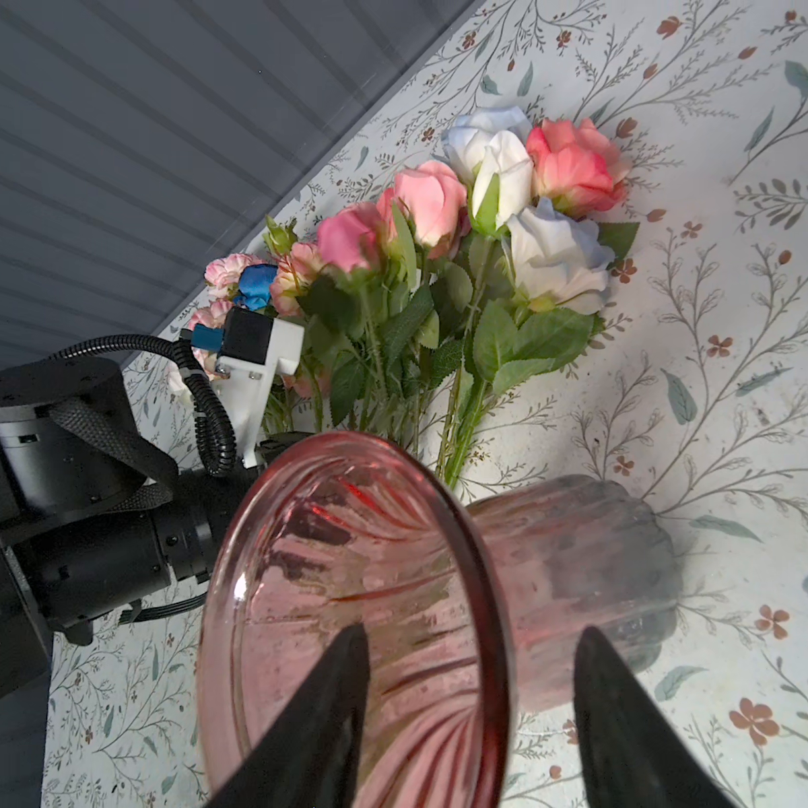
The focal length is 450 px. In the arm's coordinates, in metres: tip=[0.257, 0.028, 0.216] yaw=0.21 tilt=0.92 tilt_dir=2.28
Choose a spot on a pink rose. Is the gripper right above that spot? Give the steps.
Pink rose: at (582, 170)
Where the gripper would land: (656, 583)
Error right in the image ≈ -0.004 m
Error up in the image ≈ 0.229 m
Image right, in the arm's axes = (cos(yaw), sin(yaw)) = (cos(0.21), sin(0.21)) = (0.978, 0.208)
Image up, in the arm's axes = (-sin(yaw), cos(yaw)) = (-0.208, 0.978)
Move = error right · image right + error up · image up = -0.004 · (0.978, 0.208) + 0.229 · (-0.208, 0.978) = (-0.052, 0.223) m
Target = tip + move = (0.257, 0.028) + (-0.052, 0.223) = (0.205, 0.251) m
Distance to move = √((-0.052)² + 0.223²) = 0.229 m
Lined up (within 0.02 m)? 0.229 ≥ 0.02, so no
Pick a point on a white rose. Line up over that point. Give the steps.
White rose: at (559, 256)
Where the gripper would land: (656, 583)
Error right in the image ≈ -0.022 m
Error up in the image ≈ 0.174 m
Image right, in the arm's axes = (cos(yaw), sin(yaw)) = (cos(0.21), sin(0.21)) = (0.978, 0.208)
Image up, in the arm's axes = (-sin(yaw), cos(yaw)) = (-0.208, 0.978)
Move = error right · image right + error up · image up = -0.022 · (0.978, 0.208) + 0.174 · (-0.208, 0.978) = (-0.058, 0.166) m
Target = tip + move = (0.257, 0.028) + (-0.058, 0.166) = (0.199, 0.194) m
Distance to move = √((-0.058)² + 0.166²) = 0.176 m
Already lined up (within 0.02 m)? 0.176 ≥ 0.02, so no
